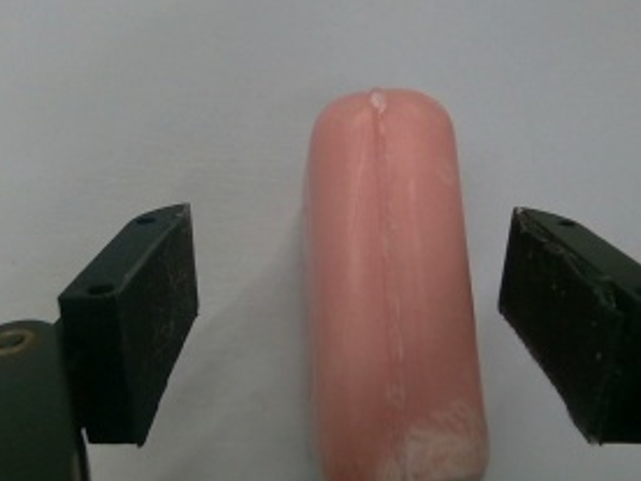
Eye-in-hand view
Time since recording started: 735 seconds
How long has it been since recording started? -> It has been 735 seconds since recording started.
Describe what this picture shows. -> A long pink object with rounded edges and a seam along its top lies on a plain pale surface, with dark gripper jaws on either side.
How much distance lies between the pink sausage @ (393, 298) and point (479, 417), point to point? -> 2.5 centimeters
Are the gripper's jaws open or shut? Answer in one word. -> Open
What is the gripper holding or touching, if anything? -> Nothing at the moment
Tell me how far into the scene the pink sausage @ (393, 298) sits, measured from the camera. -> 8.9 centimeters
